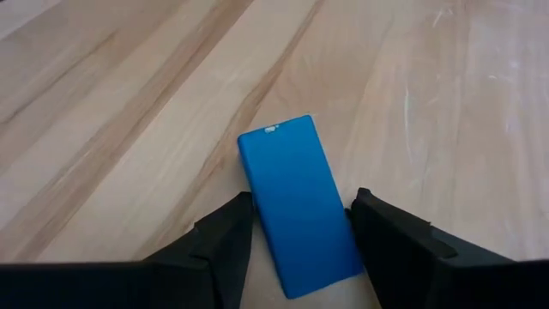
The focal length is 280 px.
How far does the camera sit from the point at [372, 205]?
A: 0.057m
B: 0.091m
B
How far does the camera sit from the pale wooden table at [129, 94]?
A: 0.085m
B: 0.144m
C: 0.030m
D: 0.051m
B
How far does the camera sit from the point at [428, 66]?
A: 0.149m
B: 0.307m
A
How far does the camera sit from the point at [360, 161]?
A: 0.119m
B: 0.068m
A
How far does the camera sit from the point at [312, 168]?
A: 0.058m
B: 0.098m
B
